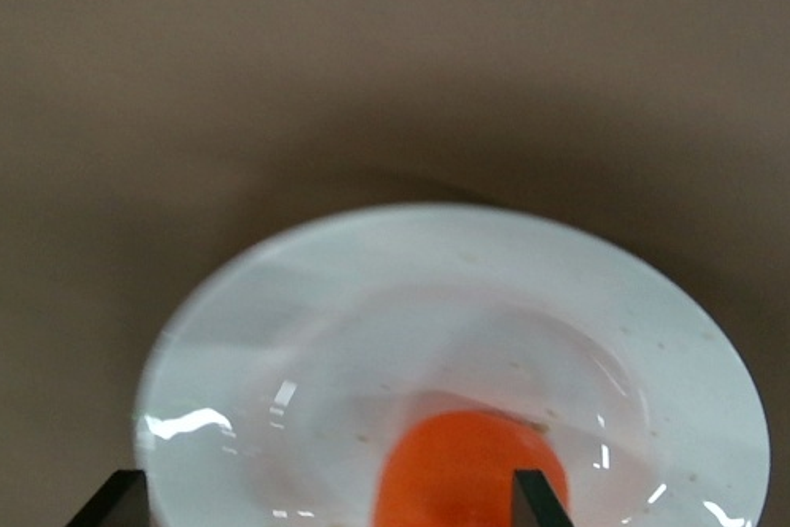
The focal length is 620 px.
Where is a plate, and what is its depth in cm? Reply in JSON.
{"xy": [332, 337], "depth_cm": 22.4}
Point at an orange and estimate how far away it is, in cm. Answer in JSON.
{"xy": [460, 513], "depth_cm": 21.4}
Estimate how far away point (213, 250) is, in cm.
22.6
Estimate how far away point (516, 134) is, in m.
0.197
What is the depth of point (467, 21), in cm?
18.4
